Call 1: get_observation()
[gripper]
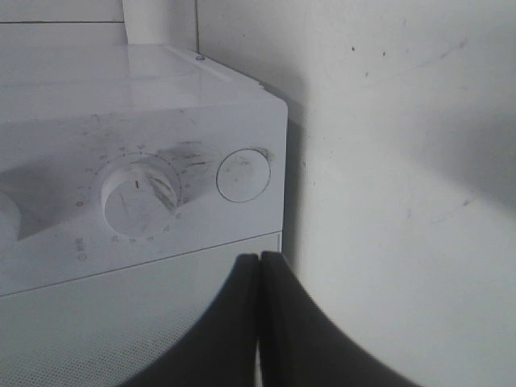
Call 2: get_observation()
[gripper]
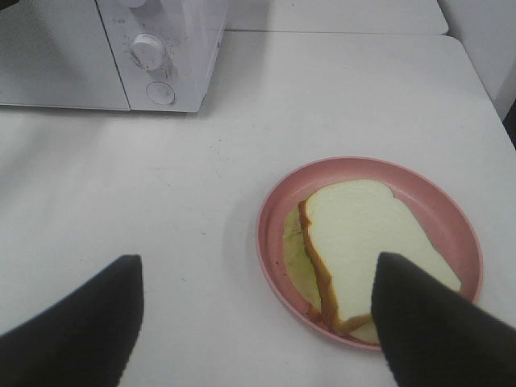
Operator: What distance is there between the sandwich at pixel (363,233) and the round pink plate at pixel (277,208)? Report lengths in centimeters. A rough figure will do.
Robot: 10 centimeters.
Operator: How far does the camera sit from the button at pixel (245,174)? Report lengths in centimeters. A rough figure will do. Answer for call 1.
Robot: 24 centimeters.
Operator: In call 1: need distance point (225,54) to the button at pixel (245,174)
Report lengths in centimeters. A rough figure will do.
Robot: 17 centimeters.
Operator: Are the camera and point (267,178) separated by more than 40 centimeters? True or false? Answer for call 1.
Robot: False.
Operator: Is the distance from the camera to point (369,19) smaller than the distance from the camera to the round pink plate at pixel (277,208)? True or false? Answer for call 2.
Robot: False.
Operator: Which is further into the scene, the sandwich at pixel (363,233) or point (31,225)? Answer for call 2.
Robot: Point (31,225).
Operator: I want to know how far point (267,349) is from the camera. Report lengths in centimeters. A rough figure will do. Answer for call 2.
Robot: 34 centimeters.
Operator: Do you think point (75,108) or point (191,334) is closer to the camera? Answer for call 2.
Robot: Point (191,334).
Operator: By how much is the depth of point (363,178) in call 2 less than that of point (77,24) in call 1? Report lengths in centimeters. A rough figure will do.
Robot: 45 centimeters.
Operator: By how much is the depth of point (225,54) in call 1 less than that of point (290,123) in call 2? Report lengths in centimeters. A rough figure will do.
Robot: 17 centimeters.
